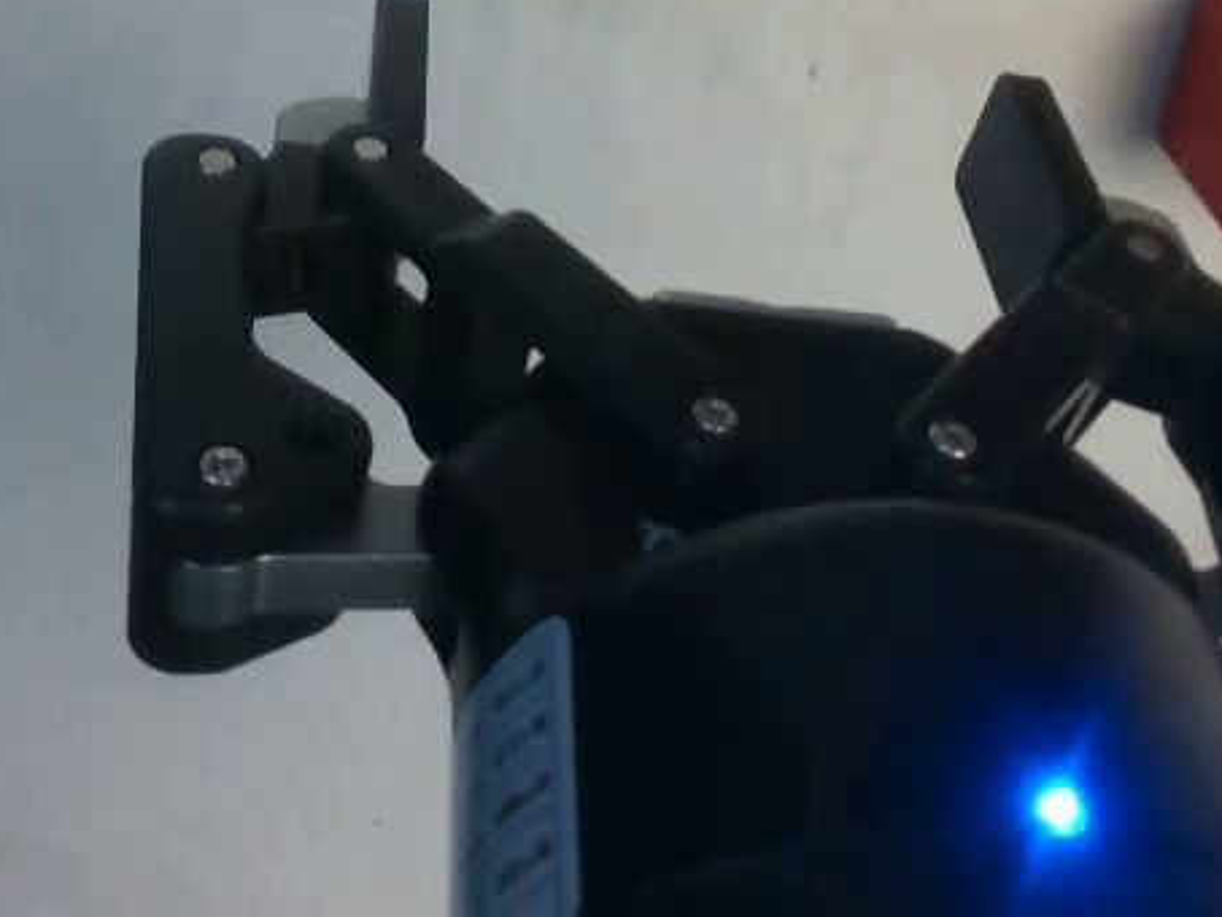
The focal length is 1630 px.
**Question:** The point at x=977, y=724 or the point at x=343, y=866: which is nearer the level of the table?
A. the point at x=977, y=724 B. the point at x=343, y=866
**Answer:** B. the point at x=343, y=866

